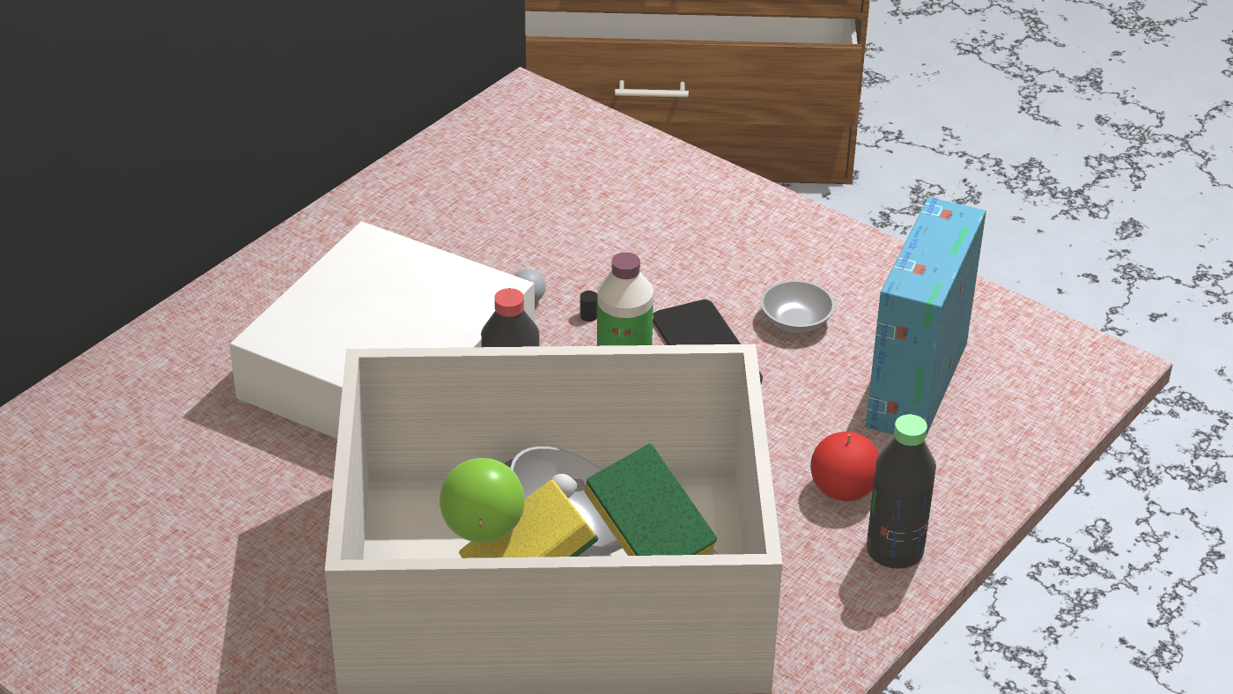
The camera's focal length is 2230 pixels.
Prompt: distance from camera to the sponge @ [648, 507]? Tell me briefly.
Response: Looking through the camera, the sponge @ [648, 507] is about 6.8ft away.

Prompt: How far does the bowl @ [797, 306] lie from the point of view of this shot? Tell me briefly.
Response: In this image, the depth of the bowl @ [797, 306] is roughly 8.2ft.

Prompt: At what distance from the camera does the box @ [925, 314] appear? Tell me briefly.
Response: The depth of the box @ [925, 314] is 7.3ft.

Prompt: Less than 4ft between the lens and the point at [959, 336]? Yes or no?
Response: No.

